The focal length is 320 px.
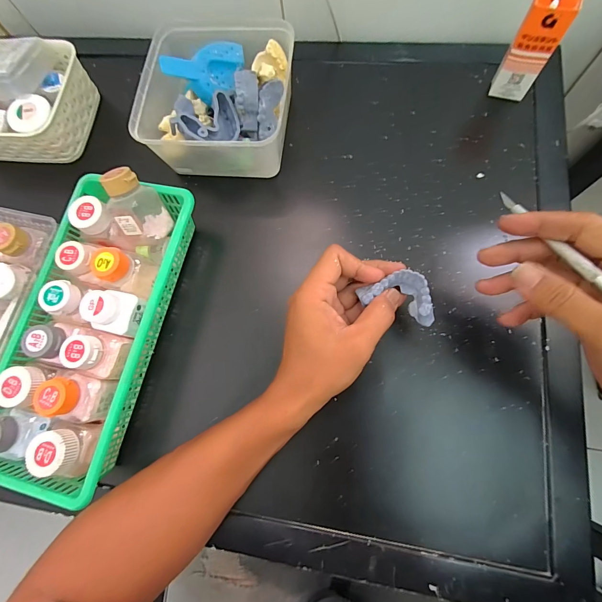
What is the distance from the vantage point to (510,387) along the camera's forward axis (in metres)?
0.307

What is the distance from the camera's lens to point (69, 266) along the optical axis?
0.995 ft

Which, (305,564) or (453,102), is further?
(453,102)

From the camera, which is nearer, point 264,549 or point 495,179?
point 264,549

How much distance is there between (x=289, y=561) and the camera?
0.933 feet

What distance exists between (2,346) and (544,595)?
1.692ft

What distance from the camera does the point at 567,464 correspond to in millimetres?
286

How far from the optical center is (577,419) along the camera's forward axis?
0.971 ft

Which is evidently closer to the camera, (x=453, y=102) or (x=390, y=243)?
(x=390, y=243)

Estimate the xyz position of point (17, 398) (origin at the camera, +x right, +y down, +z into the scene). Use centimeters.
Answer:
(-24.3, 8.3, 27.7)

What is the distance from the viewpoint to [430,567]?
0.907ft

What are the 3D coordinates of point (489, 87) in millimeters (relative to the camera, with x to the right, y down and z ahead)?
(228, -259, 391)

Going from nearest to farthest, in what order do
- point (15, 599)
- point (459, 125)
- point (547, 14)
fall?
point (15, 599)
point (547, 14)
point (459, 125)

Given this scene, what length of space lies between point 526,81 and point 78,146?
545 mm

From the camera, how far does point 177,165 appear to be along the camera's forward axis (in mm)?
387

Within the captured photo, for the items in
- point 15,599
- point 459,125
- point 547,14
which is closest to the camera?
point 15,599

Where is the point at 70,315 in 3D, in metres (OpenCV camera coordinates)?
(-0.220, 0.014, 0.309)

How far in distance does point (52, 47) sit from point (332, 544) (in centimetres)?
63.2

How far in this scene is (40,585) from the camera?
0.232 metres

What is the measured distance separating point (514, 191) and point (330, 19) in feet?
1.044

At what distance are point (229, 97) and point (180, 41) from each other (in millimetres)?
106

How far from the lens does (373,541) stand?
285 mm

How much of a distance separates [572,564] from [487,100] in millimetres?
475
